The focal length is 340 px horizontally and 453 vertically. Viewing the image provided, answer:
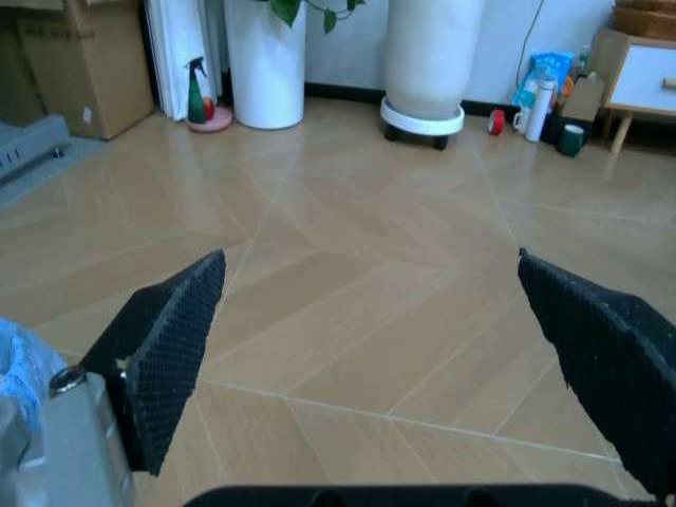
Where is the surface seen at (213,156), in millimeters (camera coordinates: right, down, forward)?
(-502, -307, 1413)

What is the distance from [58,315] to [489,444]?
3.150ft

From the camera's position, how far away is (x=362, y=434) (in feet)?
2.078

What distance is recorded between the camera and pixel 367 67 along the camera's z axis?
1.986 meters

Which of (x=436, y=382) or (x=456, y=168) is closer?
(x=436, y=382)

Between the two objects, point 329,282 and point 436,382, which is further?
point 329,282

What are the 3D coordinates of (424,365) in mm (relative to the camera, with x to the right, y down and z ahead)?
(194, 180, 746)

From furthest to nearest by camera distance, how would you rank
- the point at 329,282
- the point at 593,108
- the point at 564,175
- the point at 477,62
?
the point at 477,62, the point at 593,108, the point at 564,175, the point at 329,282

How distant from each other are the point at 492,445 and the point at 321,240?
61.1 centimetres

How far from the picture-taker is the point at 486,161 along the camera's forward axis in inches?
59.82

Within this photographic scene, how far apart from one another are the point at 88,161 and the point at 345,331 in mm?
1198

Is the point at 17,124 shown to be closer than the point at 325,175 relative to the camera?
No

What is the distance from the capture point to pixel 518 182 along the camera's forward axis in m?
1.386

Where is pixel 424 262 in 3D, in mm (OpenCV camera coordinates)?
(258, 14, 997)

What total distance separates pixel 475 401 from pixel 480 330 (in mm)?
172

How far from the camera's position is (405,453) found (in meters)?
0.613

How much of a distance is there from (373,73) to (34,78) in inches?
62.58

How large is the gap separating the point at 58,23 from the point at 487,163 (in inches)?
68.84

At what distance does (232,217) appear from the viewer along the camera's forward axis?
43.70 inches

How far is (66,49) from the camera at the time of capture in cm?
130.3

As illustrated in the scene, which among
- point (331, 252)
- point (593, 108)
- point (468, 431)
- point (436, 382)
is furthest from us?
point (593, 108)

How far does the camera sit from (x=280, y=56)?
5.034 feet

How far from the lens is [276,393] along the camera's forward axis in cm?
68.3
